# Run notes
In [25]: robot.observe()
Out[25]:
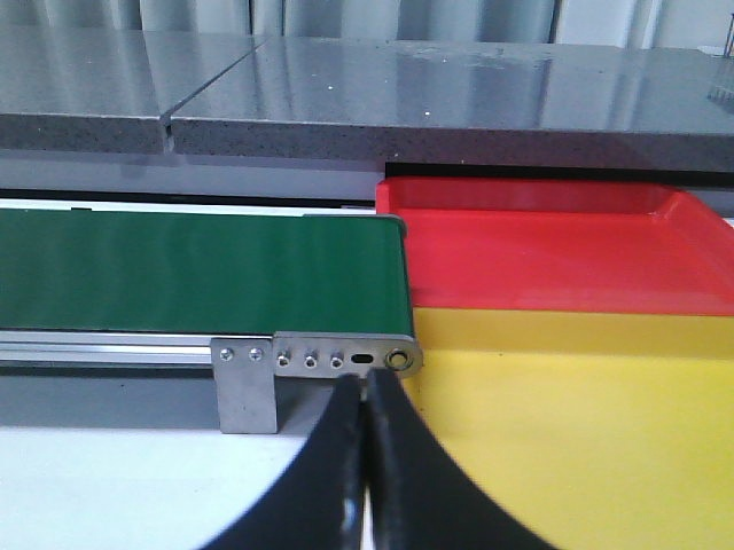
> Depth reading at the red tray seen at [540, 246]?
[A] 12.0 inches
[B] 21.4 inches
[B] 21.4 inches
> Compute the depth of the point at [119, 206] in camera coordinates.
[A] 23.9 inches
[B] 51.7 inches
[A] 23.9 inches
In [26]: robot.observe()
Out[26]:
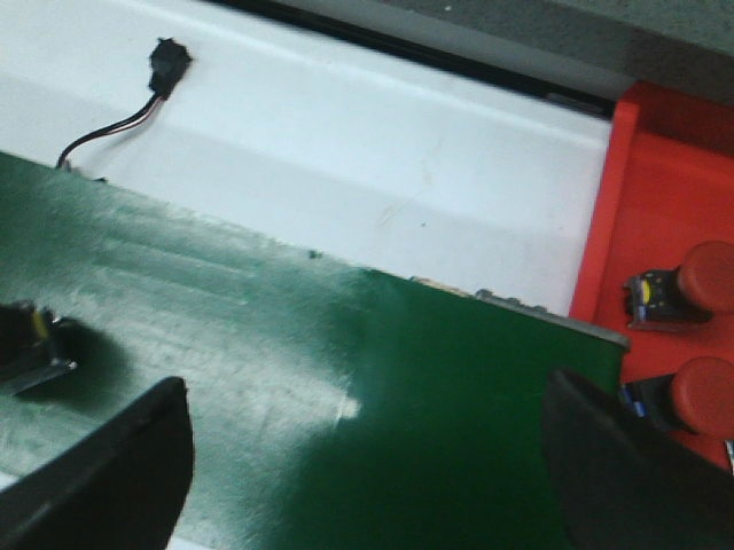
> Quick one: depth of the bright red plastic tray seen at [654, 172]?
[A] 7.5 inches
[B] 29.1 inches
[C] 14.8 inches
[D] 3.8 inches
[C] 14.8 inches
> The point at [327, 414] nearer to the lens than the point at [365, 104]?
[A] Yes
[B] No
[A] Yes
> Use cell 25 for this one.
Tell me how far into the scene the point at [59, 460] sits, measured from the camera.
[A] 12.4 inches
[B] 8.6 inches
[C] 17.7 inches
[A] 12.4 inches
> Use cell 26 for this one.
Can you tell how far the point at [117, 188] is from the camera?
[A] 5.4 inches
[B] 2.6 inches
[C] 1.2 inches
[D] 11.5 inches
[D] 11.5 inches
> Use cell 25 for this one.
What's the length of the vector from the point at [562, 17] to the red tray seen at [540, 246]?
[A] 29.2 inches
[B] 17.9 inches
[A] 29.2 inches
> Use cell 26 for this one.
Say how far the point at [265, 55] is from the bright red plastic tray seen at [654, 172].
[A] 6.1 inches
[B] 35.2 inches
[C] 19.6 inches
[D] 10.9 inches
[D] 10.9 inches
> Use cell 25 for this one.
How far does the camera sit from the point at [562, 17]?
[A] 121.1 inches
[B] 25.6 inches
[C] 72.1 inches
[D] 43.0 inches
[D] 43.0 inches
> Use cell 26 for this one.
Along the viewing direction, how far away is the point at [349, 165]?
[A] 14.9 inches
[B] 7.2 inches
[A] 14.9 inches
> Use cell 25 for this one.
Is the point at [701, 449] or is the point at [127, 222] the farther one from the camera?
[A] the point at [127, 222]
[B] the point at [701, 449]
[A] the point at [127, 222]
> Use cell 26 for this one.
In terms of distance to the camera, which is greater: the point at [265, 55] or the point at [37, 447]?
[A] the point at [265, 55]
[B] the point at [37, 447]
[A] the point at [265, 55]
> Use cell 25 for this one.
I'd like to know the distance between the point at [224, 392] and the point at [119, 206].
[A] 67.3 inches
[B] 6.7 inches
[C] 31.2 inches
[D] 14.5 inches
[D] 14.5 inches
